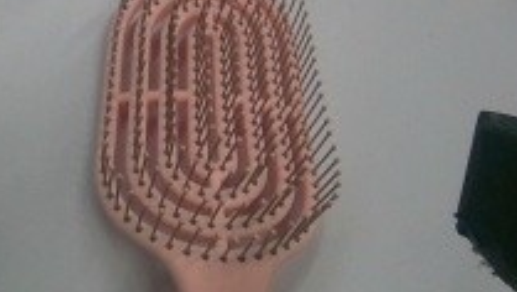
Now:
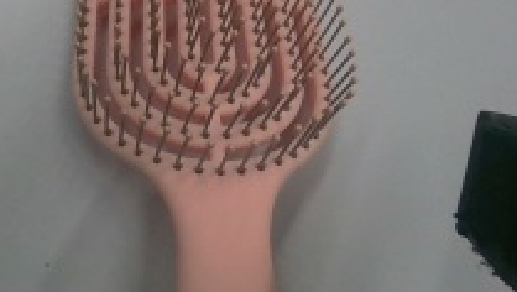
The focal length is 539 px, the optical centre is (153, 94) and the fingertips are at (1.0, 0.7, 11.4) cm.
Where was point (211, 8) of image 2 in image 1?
[217, 113]
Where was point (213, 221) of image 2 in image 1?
out of view
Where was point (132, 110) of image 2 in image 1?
[148, 200]
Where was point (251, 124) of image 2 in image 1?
[250, 218]
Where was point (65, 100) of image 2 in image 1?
[87, 187]
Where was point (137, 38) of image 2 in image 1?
[153, 136]
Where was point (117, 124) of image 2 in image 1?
[136, 214]
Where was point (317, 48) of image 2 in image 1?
[308, 153]
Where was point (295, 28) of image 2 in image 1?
[289, 134]
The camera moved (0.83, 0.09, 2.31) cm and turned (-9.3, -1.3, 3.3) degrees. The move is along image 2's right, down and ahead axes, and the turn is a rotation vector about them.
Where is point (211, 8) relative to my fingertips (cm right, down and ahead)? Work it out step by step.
Match in image 1: (217, 113)
Lens distortion: small
Without the rotation = (217, 113) rotated by (9.3, 1.3, -3.3) degrees = (228, 21)
Disparity in x = 228 - 211 = 17 px
Pixels from centre = 228 - 153 = 75 px
Depth = (focal length * move right - pixels from centre * move ahead) / disparity = (539 * 0.83 - 75 * 2.31) / 17 = (447.37 - 173.25) / 17 = 274.12 / 17 = 16.1 cm
Right of the camera = (x - centre x) * depth / focal length = (211 - 153) * 16.1 / 539 = 1.7 cm
Down from the camera = (y - centre y) * depth / focal length = (8 - 94) * 16.1 / 539 = -2.6 cm
From the fingertips = (right, down, depth) - fingertips = (1.7, -2.6, 16.1) - (1.0, 0.7, 11.4) = (0.7, -3.3, 4.7) cm
Between the fingers? no
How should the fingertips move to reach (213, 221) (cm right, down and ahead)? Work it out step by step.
Match in image 1: out of view, so can't triangulate
Depth by eye: about 11.6 cm
Right of the camera = (x - centre x) * depth / focal length = (213 - 153) * 11.6 / 539 = 1.3 cm
Down from the camera = (y - centre y) * depth / focal length = (221 - 94) * 11.6 / 539 = 2.7 cm
From the fingertips = (right, down, depth) - fingertips = (1.3, 2.7, 11.6) - (1.0, 0.7, 11.4) = (0.3, 2.0, 0.2) cm
Between the fingers? no
